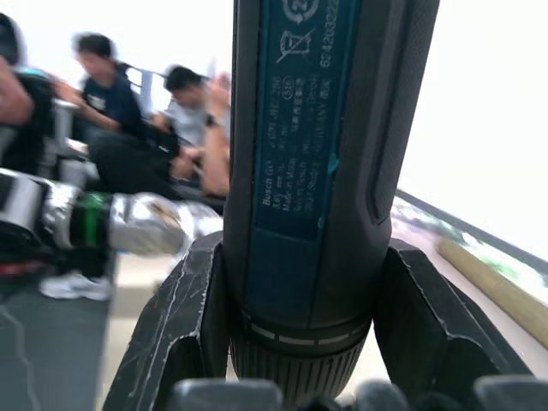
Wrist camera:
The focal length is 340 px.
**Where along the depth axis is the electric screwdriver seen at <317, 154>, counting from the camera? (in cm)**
5.9 centimetres

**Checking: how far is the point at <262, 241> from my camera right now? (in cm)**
6.7 centimetres

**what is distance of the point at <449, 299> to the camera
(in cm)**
6.3 centimetres

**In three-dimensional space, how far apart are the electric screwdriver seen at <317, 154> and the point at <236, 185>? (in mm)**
17 millimetres

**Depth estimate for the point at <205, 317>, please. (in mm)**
60 millimetres

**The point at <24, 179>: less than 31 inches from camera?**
yes

